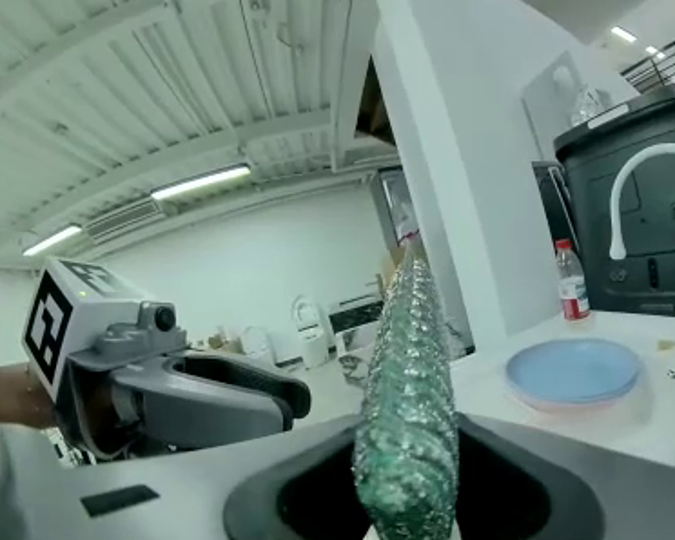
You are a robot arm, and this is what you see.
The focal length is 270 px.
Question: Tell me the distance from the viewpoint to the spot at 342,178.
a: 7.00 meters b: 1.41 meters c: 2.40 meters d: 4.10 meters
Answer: d

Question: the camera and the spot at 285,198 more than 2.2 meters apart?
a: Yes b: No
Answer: a

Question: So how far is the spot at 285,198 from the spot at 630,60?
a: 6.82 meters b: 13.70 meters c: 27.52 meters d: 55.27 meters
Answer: a

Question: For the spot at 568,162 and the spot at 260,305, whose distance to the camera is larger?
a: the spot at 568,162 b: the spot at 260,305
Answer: b

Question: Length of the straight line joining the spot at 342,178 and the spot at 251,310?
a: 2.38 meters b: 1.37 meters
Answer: a

